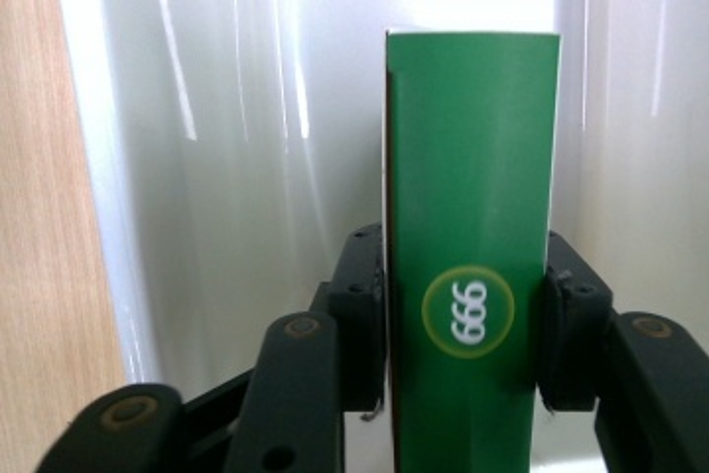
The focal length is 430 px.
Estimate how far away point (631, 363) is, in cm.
6.5
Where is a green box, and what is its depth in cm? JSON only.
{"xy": [471, 99], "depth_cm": 7.4}
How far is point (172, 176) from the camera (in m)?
0.20
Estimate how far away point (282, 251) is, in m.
0.21
